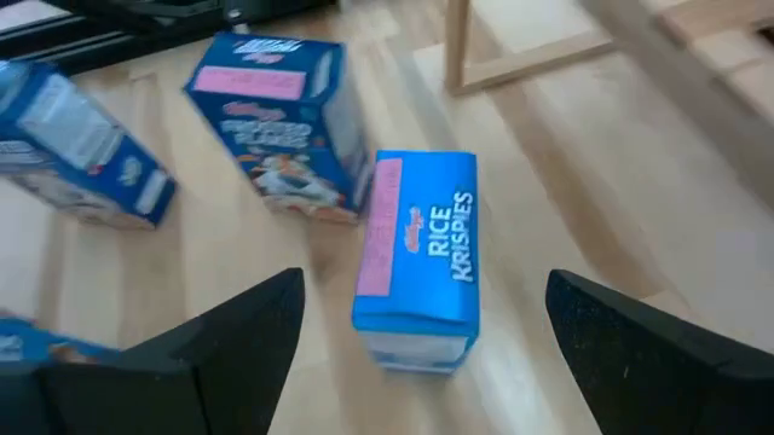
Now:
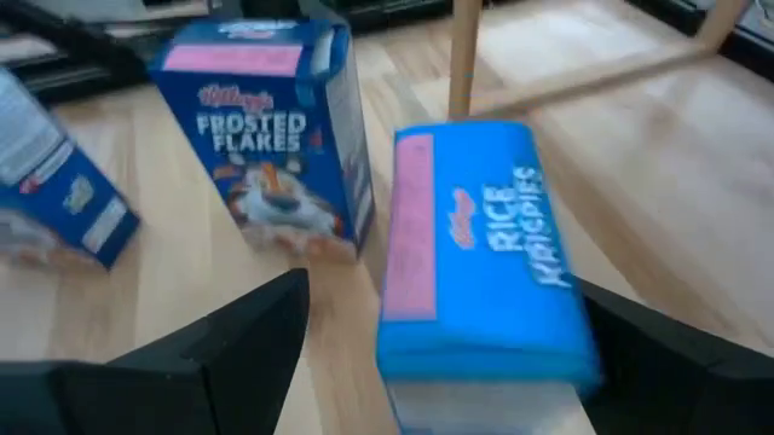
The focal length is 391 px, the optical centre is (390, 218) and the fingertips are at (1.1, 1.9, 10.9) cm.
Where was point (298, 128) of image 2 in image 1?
[304, 132]
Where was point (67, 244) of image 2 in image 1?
[124, 210]
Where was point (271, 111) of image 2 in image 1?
[282, 121]
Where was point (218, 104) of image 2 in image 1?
[239, 113]
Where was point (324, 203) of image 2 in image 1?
[328, 183]
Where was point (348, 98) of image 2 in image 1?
[344, 109]
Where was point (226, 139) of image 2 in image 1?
[247, 136]
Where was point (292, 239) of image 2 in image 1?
[303, 207]
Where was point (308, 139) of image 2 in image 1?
[313, 141]
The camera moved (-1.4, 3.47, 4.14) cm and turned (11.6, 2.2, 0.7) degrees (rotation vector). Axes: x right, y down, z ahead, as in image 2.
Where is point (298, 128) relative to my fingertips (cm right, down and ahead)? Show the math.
In image 1: (304, 132)
Lens distortion: small
Corrected for the turn = (304, 132) rotated by (-11.6, -2.2, -0.7) degrees = (290, 213)
Parallax in y = 213 - 128 = 85 px
Pixels from centre = 213 - 218 = -5 px
Depth = (focal length × move down - pixels from centre × move ahead) / parallax = (391 × 3.47 - (-5) × 4.14) / 85 = (1356.77 - (-20.7)) / 85 = 1377.47 / 85 = 16.2 cm
Right of the camera = (x - centre x) × depth / focal length = (298 - 390) × 16.2 / 391 = -3.8 cm
Down from the camera = (y - centre y) × depth / focal length = (128 - 218) × 16.2 / 391 = -3.7 cm
From the fingertips = (right, down, depth) - fingertips = (-3.8, -3.7, 16.2) - (1.1, 1.9, 10.9) = (-4.9, -5.6, 5.3) cm
Between the fingers? no
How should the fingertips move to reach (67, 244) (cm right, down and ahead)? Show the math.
In image 1: (124, 210)
Lens distortion: small
Corrected for the turn = (124, 210) rotated by (-11.6, -2.2, -0.7) degrees = (97, 294)
Parallax in y = 294 - 244 = 50 px
Pixels from centre = 294 - 218 = 76 px
Depth = (focal length × move down - pixels from centre × move ahead) / parallax = (391 × 3.47 - 76 × 4.14) / 50 = (1356.77 - 314.64) / 50 = 1042.13 / 50 = 20.8 cm
Right of the camera ≈ -17.5 cm
Down from the camera ≈ 1.4 cm
From the fingertips = (right, down, depth) - fingertips = (-17.5, 1.4, 20.8) - (1.1, 1.9, 10.9) = (-18.6, -0.5, 9.9) cm
Between the fingers? no
